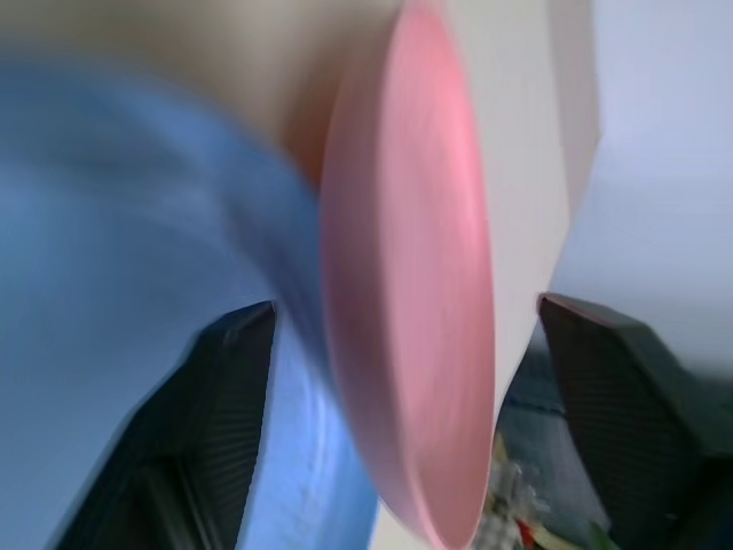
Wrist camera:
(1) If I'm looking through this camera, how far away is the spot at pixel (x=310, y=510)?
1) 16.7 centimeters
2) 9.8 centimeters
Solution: 1
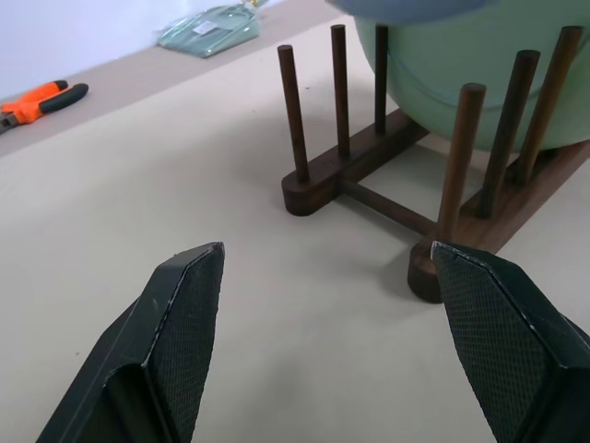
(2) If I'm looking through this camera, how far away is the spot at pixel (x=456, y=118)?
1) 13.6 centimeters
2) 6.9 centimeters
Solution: 1
